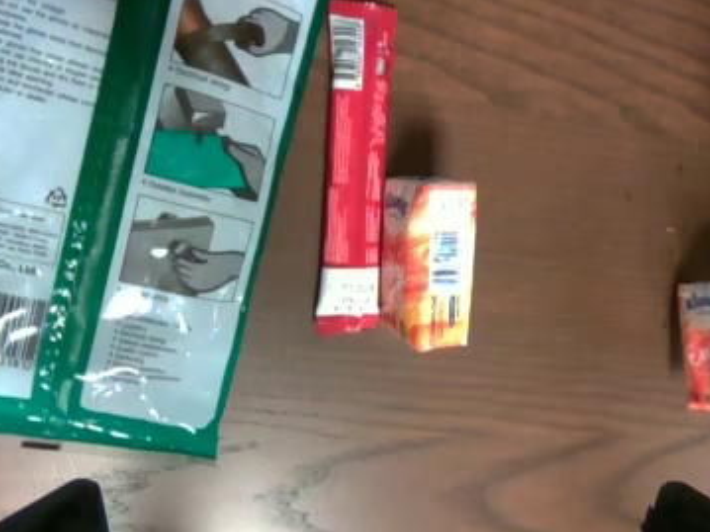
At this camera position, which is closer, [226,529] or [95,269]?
[95,269]

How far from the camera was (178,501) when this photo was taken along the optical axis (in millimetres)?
320

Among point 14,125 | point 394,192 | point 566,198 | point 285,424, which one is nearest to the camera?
point 14,125

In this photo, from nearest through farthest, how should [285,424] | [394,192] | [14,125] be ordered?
[14,125] → [394,192] → [285,424]

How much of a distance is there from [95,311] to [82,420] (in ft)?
0.166

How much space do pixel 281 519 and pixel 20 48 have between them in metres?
0.251

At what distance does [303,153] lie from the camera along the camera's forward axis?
0.306 metres

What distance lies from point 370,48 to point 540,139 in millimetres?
106

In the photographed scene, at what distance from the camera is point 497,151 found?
13.17 inches

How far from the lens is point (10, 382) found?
274mm

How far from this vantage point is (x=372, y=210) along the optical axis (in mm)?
310

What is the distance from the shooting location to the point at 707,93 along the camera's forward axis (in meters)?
0.364

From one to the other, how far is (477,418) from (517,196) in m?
0.125

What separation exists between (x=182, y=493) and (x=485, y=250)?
0.655ft

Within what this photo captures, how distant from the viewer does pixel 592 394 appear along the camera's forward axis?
1.241ft

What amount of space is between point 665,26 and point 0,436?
39.5cm

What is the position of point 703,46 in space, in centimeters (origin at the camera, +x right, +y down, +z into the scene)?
(19.6, -12.3, 35.8)

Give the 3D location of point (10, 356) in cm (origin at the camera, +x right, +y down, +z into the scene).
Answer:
(-14.5, 3.9, 27.2)

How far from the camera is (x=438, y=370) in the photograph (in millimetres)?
347

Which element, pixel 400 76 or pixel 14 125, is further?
pixel 400 76

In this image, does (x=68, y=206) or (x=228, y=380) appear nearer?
(x=68, y=206)

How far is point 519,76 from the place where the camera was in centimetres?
33.1

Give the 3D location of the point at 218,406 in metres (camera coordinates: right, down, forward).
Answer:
(-0.065, 0.067, 0.305)
